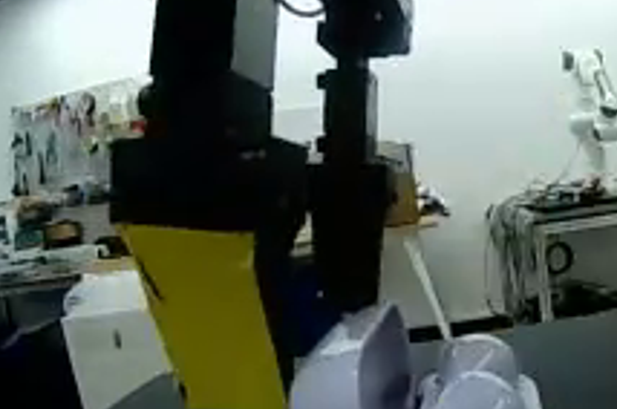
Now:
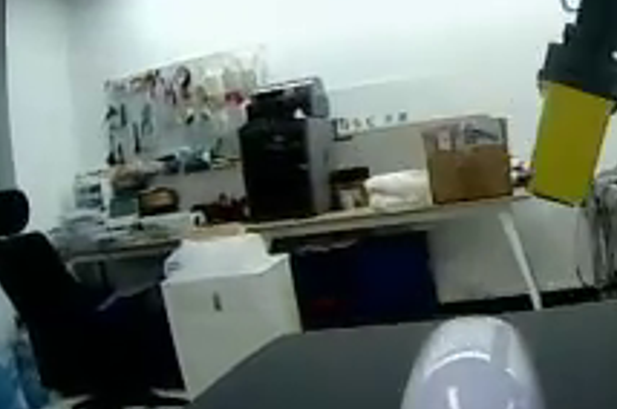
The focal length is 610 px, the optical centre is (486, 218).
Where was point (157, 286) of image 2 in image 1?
[57, 322]
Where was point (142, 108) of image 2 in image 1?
[47, 136]
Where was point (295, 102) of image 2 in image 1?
hidden
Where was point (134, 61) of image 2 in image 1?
[40, 87]
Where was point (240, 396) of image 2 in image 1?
out of view
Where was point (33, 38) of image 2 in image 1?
out of view
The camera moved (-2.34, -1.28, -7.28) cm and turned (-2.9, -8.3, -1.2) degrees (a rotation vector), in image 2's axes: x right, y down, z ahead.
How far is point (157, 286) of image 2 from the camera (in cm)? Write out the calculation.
In image 1: (57, 322)
Lens distortion: too large to triangulate
Depth ≈ 216.2 cm
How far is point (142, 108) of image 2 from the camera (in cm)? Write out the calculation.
In image 1: (47, 136)
Lens distortion: too large to triangulate
Depth ≈ 324.2 cm
